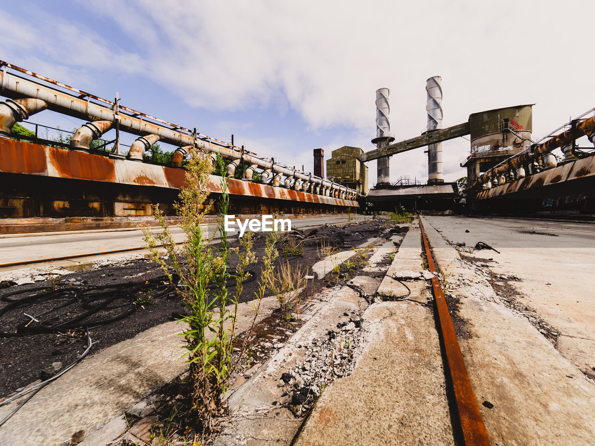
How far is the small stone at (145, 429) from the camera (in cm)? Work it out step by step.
Edge pixels: (154, 415), (139, 439)
True size ≈ 11.3 cm
Apparent size = √((154 - 139)² + (439 - 415)²) = 28 px
Focal length ≈ 230 px
Depth = focal length · true size / apparent size = 230 · 11.3 / 28 = 92.8 cm
